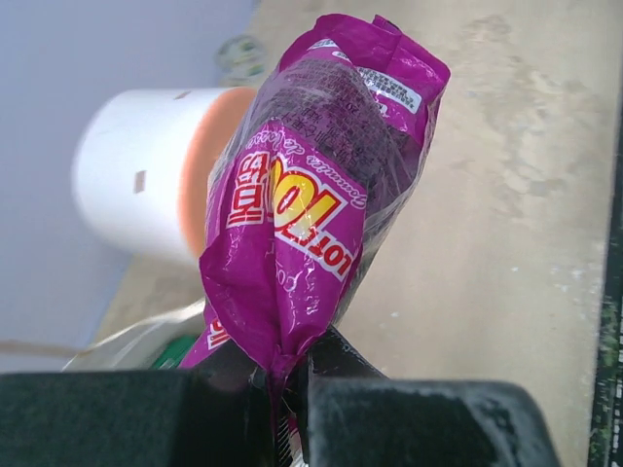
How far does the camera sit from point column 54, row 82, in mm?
517 mm.
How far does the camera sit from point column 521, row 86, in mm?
586 mm.
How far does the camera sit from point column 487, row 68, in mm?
616 mm.
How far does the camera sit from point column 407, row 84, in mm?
151 mm.
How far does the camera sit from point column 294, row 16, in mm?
803 mm.
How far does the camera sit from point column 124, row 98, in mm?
454 mm.
